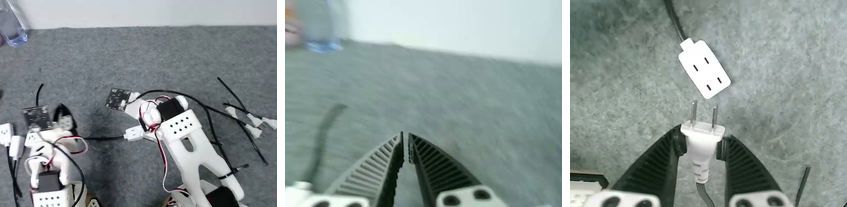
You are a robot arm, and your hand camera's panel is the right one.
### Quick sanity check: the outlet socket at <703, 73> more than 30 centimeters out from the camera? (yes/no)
No

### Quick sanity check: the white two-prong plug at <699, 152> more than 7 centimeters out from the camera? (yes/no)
Yes

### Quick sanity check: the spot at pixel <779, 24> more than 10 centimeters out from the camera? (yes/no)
Yes

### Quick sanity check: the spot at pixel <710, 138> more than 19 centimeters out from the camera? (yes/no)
No

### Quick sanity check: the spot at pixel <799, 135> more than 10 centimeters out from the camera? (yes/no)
Yes

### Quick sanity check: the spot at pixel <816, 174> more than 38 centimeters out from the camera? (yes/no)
No

